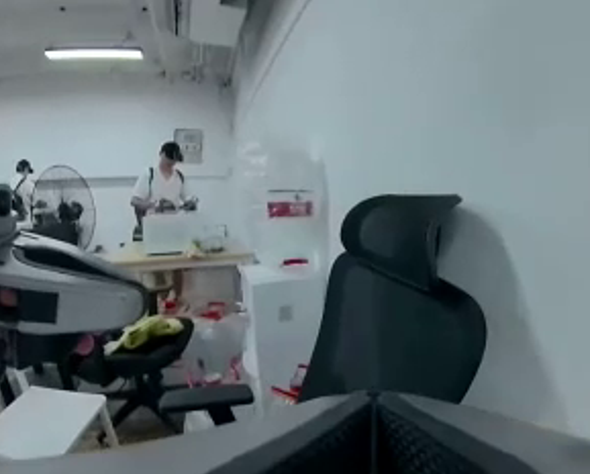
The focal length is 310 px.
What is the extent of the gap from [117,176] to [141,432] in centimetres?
451.0

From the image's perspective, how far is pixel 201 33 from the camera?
3079 mm

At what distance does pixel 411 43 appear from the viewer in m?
0.643

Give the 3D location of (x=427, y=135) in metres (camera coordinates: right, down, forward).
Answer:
(0.279, -0.225, 0.609)

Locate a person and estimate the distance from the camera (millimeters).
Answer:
(170,174), 3037 millimeters

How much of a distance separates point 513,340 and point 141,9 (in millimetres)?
4877

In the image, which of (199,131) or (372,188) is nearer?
(372,188)

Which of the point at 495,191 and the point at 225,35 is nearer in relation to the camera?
the point at 495,191

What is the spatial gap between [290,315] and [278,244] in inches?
11.36

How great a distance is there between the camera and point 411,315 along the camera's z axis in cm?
51.0

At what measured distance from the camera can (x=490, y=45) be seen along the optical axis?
0.420 m

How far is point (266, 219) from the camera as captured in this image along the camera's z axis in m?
1.217

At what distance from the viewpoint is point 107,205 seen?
198.52 inches

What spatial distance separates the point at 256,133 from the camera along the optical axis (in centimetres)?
285.1

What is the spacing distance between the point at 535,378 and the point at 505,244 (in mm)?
232

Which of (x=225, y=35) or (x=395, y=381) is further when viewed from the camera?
(x=225, y=35)

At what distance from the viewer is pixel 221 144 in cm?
529.1

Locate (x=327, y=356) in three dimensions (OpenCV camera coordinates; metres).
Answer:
(0.077, 0.311, 0.769)
